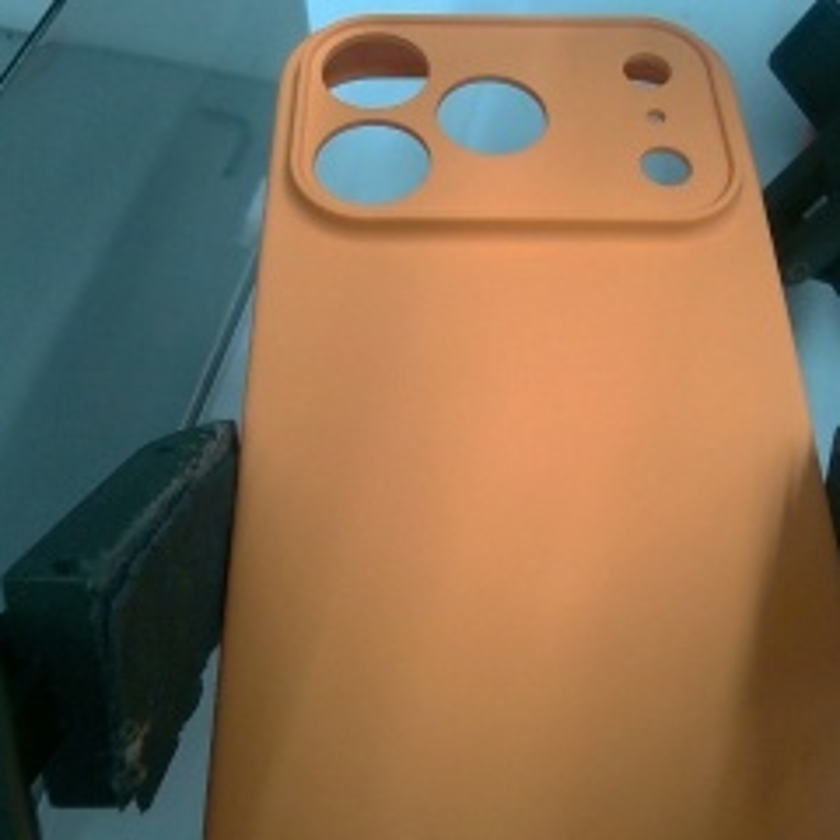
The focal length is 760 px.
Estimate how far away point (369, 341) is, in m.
0.092
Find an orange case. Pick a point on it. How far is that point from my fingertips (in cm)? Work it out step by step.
Where the fingertips would meet: pixel (530, 470), depth ≈ 11.4 cm
Orange case: pixel (540, 656), depth ≈ 8.0 cm
Ahead = object depth − fingertip depth = 8.0 − 11.4 = -3.4 cm
Right of the fingertips ≈ -0.2 cm
Down from the fingertips ≈ 1.7 cm
Distance = √(ahead² + right² + down²) = √((-3.4)² + (-0.2)² + 1.7²) = 3.8 cm
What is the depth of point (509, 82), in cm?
10.9
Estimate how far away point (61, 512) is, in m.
0.172
